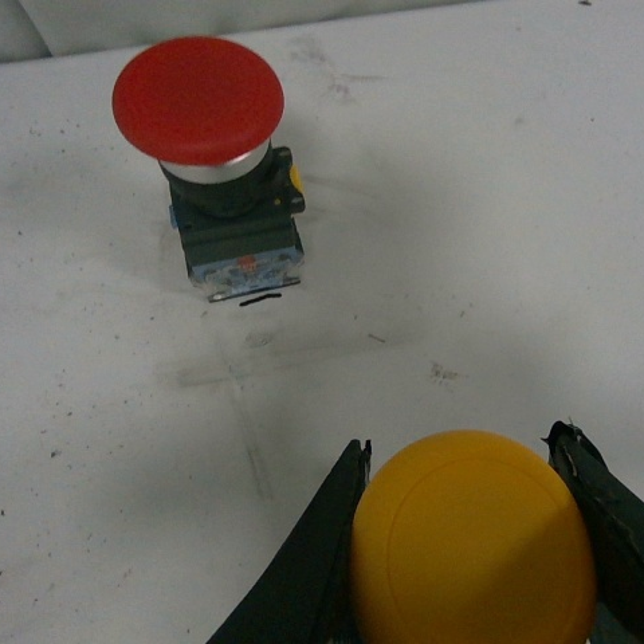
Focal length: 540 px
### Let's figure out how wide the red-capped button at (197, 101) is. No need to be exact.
4 centimeters.

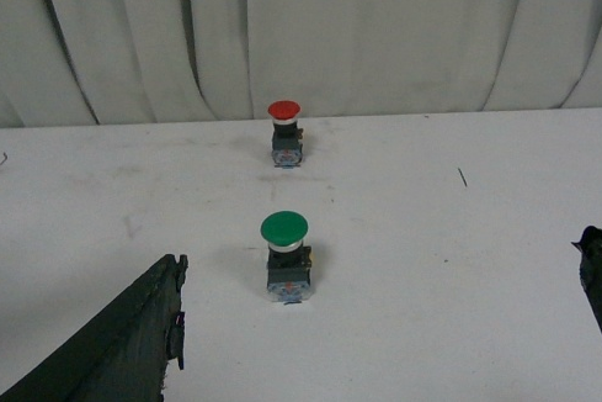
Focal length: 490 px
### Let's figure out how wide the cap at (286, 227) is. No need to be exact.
4 centimeters.

